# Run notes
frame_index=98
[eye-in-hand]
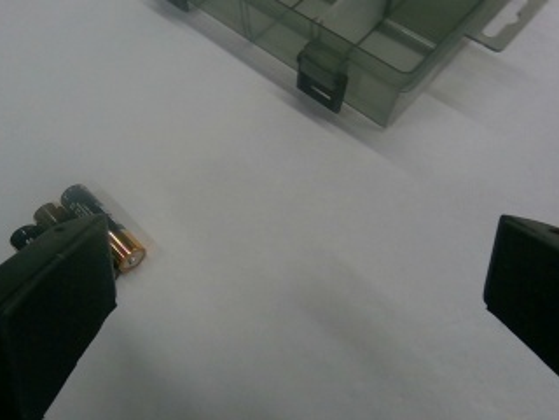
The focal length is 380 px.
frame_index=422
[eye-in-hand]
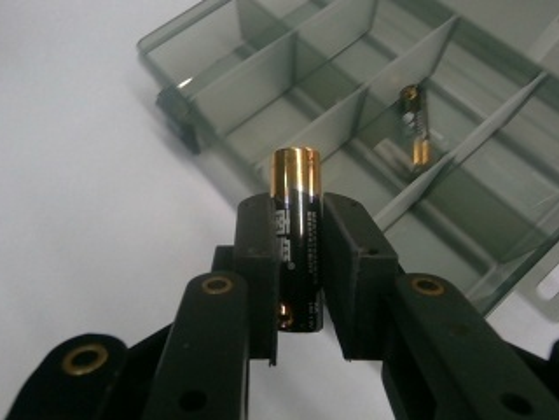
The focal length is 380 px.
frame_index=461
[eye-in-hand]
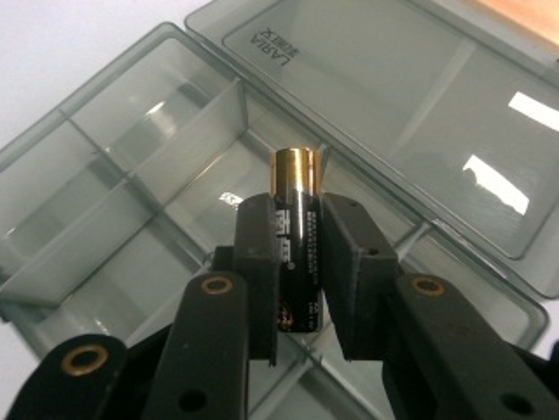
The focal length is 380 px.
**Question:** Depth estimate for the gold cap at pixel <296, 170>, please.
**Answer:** about 3.9 inches

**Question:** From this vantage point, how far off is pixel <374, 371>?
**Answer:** about 6.3 inches

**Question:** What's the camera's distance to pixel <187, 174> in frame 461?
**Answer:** about 7.1 inches

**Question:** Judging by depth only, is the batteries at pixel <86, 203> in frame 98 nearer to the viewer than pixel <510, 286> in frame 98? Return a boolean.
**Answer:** false

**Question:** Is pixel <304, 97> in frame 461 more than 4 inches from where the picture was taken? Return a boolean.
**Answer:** true

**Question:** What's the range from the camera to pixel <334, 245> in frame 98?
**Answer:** about 6.9 inches

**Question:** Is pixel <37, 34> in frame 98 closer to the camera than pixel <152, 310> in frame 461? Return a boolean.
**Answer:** false

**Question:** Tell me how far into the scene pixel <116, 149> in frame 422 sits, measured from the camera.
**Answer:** about 8.4 inches

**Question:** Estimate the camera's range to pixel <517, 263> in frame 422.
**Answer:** about 6.0 inches

